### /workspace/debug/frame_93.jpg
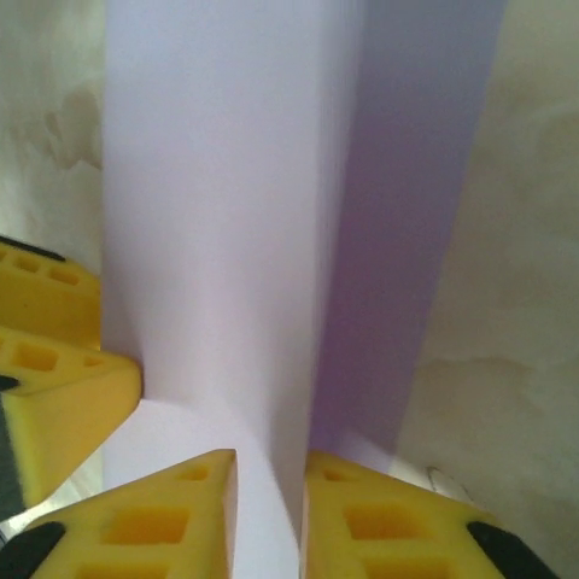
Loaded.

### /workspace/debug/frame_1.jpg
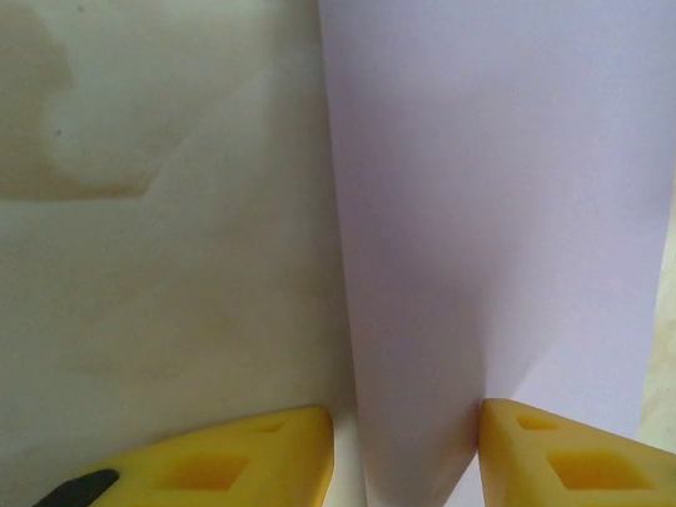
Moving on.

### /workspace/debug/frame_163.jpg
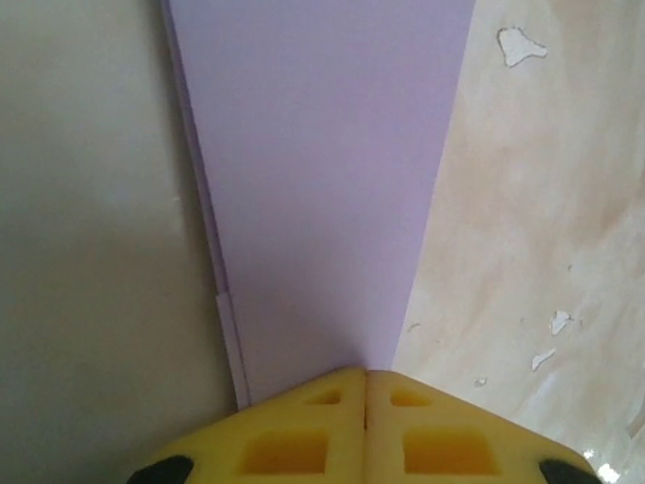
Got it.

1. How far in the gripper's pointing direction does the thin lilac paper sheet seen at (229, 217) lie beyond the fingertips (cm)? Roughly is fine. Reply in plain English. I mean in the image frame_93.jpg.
The axial distance from the jaws to the thin lilac paper sheet seen at (229, 217) is 3 cm.
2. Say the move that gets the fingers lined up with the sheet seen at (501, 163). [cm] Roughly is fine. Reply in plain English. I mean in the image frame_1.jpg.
Lining the jaws up with the sheet seen at (501, 163) requires a translation of 2 cm to the right and 5 cm up.
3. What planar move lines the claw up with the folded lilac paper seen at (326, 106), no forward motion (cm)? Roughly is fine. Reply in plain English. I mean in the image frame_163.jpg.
In the plane at right angles to the fingers, the tool must move to align with the folded lilac paper seen at (326, 106) by 1 cm to the left and 5 cm up.
